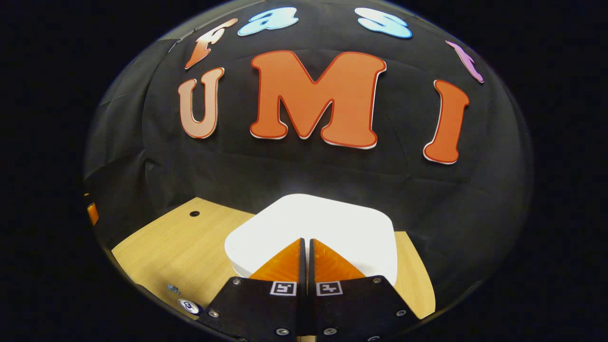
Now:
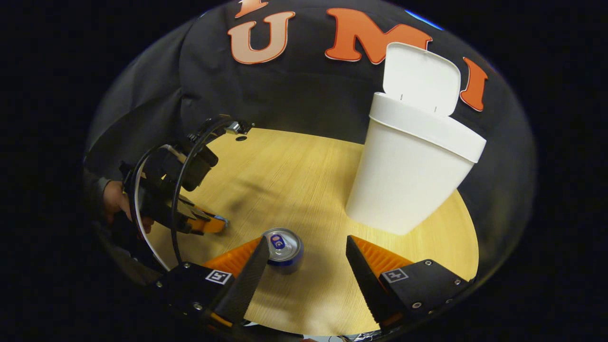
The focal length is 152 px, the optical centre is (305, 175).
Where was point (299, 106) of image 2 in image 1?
[239, 188]
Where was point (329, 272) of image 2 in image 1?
out of view
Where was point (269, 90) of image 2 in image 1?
[212, 170]
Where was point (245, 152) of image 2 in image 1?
[193, 230]
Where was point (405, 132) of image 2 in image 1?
hidden
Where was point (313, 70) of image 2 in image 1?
[243, 152]
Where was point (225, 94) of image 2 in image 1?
[181, 165]
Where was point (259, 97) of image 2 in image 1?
[206, 174]
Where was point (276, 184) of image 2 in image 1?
[209, 270]
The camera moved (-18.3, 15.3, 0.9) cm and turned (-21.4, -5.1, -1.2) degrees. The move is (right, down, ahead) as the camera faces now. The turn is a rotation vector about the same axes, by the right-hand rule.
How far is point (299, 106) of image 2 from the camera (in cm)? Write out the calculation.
In image 1: (239, 188)
Lens distortion: too large to triangulate
Estimated depth ~ 54.3 cm
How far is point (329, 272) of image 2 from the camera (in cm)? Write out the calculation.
In image 1: out of view, so can't triangulate
Estimated depth ~ 22.2 cm
